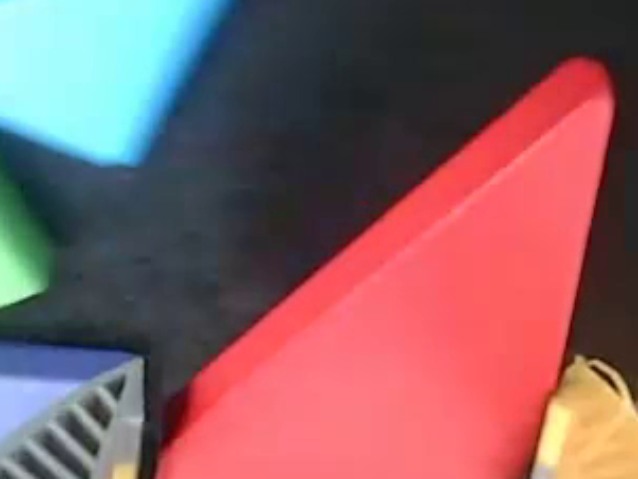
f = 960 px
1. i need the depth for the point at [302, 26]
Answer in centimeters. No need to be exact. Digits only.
12
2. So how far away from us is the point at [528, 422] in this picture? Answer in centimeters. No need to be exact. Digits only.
13
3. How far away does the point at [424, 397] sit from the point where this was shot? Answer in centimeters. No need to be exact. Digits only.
13
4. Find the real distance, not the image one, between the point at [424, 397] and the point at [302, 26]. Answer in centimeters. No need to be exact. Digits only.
5
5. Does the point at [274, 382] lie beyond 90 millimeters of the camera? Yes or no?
Yes.
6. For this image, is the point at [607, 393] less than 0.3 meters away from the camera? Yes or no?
Yes.
